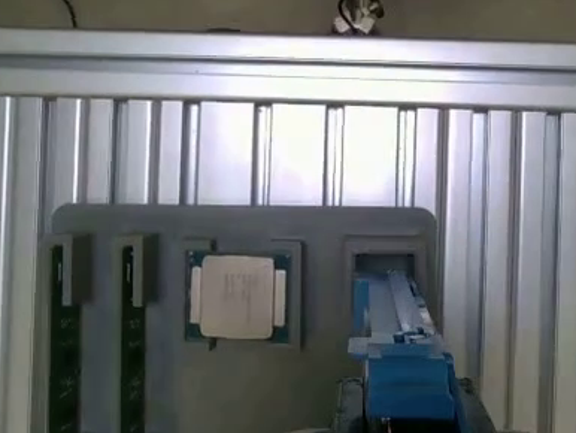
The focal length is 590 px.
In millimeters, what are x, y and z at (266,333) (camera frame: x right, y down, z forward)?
(-10, 59, 307)

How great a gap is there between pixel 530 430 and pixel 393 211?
0.457 ft

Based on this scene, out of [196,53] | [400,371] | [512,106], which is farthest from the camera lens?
[196,53]

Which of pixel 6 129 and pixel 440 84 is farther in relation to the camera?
pixel 6 129

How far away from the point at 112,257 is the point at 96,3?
1.022m

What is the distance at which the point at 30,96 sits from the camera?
0.337m

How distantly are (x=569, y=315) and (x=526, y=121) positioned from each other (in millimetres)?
107

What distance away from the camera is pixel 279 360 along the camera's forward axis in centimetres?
32.1

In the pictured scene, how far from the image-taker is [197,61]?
0.327m

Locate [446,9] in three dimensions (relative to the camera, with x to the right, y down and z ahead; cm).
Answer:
(31.3, -40.8, 110.6)

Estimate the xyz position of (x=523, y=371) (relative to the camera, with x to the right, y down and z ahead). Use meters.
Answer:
(0.126, 0.083, 0.309)

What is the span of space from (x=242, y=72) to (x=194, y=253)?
10.1cm

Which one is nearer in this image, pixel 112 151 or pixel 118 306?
pixel 118 306

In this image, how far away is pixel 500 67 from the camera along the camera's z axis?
0.305 m

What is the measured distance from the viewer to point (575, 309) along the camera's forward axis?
304mm

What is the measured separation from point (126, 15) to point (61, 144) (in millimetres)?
953

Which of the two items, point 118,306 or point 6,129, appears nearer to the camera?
point 118,306

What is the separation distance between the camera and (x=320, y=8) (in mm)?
1148

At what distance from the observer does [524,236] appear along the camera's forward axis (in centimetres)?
30.6

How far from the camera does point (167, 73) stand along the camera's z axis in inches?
12.86

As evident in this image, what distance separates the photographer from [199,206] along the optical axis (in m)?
0.322

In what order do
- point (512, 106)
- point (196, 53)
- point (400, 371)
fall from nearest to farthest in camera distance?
point (400, 371)
point (512, 106)
point (196, 53)

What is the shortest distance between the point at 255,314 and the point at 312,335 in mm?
33
